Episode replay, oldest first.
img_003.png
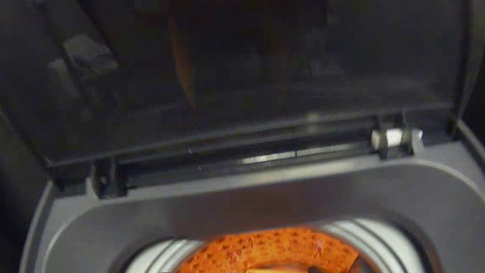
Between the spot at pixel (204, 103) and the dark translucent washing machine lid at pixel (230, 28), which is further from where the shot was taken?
the spot at pixel (204, 103)
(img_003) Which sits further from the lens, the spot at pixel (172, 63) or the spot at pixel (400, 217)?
the spot at pixel (400, 217)
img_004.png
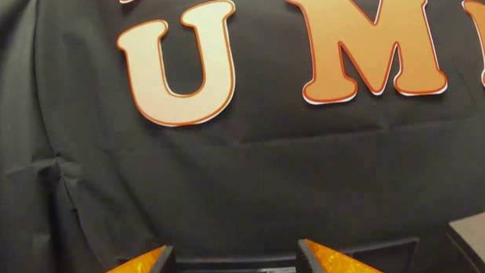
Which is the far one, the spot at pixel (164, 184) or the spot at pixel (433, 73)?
the spot at pixel (164, 184)
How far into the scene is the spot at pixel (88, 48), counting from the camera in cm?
61.9 cm
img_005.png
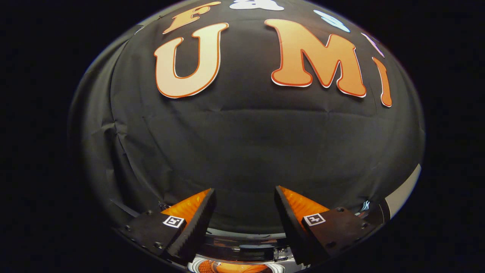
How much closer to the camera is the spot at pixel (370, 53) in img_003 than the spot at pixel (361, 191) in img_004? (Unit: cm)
38.3 cm
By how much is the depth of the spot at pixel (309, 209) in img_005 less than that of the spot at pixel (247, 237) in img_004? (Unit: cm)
53.8 cm
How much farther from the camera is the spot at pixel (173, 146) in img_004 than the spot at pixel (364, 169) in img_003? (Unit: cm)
44.6 cm
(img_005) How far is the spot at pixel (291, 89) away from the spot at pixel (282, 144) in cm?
19.3 cm
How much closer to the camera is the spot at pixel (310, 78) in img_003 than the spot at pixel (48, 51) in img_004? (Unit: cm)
42.2 cm
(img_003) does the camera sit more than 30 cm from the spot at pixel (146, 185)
no
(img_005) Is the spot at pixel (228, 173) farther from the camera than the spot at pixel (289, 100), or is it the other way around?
the spot at pixel (228, 173)
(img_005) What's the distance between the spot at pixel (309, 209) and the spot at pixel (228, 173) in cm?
40.1 cm
